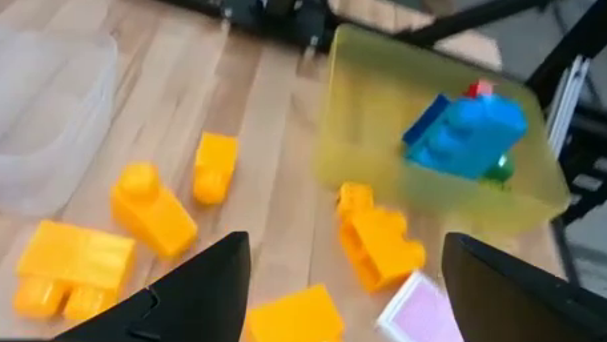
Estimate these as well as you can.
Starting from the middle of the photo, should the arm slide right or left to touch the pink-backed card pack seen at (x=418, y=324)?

right

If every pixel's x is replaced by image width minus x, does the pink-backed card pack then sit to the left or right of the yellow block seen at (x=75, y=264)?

left

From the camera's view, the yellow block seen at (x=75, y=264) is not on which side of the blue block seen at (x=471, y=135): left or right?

right

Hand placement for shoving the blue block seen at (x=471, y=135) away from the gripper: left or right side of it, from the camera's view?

left

